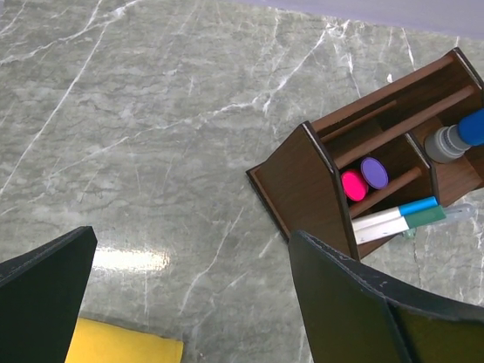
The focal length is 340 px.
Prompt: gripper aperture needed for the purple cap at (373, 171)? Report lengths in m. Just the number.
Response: 0.016

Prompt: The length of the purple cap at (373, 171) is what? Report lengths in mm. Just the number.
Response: 25

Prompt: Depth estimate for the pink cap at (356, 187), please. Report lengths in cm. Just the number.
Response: 28.1

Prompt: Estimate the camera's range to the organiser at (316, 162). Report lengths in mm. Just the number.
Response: 264

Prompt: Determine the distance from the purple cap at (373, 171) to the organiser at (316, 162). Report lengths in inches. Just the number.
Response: 1.7

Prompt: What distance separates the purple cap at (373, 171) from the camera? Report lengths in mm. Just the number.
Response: 262

